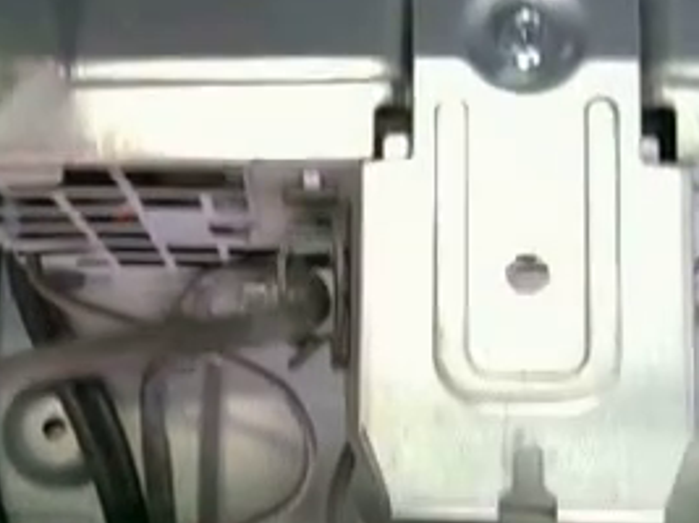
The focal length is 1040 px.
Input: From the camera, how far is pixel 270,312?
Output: 16 centimetres
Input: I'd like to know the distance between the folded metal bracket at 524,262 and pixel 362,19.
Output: 4 centimetres
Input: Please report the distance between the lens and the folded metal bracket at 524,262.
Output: 16 centimetres
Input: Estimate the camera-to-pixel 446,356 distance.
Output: 15 centimetres
